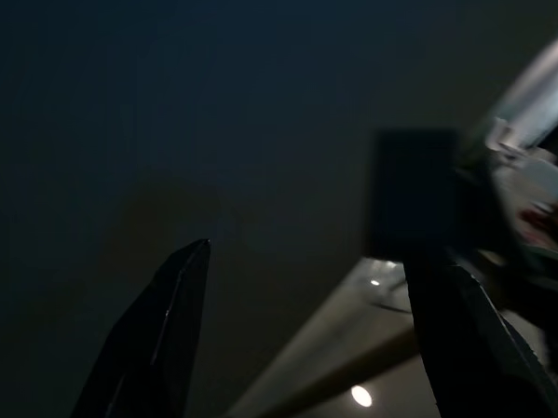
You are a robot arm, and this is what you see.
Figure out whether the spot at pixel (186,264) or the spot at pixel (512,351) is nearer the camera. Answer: The spot at pixel (512,351).
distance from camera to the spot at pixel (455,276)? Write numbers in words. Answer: Eighty-four millimetres.
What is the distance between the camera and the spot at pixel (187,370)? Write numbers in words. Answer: Eighty-two millimetres.
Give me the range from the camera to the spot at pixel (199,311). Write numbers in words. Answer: Ninety-five millimetres.
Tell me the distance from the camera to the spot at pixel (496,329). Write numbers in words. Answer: Seventy-one millimetres.
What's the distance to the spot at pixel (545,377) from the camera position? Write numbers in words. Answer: Sixty-three millimetres.
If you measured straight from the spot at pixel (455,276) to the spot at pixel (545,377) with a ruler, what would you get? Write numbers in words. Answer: Twenty-six millimetres.
